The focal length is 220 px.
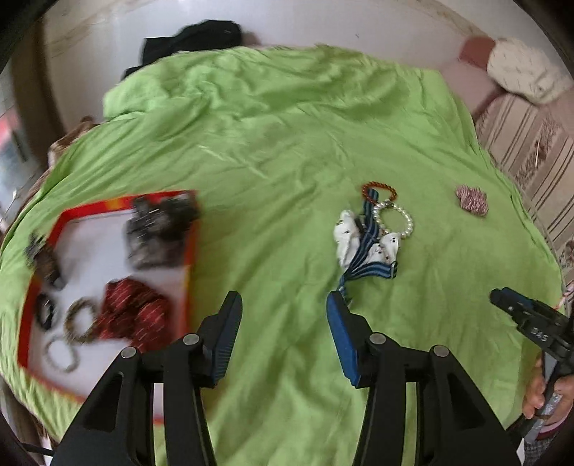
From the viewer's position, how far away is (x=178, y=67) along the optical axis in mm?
408

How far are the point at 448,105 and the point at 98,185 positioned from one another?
33.05 inches

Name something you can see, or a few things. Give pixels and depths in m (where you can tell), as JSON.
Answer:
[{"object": "grey scrunchie", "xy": [158, 237], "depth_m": 0.195}, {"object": "pearl bracelet", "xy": [393, 219]}, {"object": "striped cushion", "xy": [531, 143]}, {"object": "black garment", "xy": [190, 39]}, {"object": "red-rimmed white tray", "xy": [190, 251], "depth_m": 0.214}, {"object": "red dotted scrunchie", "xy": [133, 315], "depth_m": 0.157}]

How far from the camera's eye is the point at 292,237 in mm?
259

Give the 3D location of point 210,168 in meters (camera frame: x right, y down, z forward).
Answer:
(-0.125, -0.117, 0.338)

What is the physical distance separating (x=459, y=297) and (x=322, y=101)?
486mm

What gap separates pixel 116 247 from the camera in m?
0.223

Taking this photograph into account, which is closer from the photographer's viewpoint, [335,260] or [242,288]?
[242,288]

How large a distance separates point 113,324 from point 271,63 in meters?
0.576

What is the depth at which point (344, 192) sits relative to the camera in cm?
31.8

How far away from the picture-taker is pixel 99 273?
197 mm

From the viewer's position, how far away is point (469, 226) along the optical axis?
0.289 meters

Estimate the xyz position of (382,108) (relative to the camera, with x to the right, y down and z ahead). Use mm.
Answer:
(245, -333, 447)

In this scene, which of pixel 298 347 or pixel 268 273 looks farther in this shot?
pixel 268 273

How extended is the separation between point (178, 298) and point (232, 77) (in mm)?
494

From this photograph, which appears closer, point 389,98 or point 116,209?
point 116,209

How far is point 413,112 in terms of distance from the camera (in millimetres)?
436

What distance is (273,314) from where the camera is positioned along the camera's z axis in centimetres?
20.2
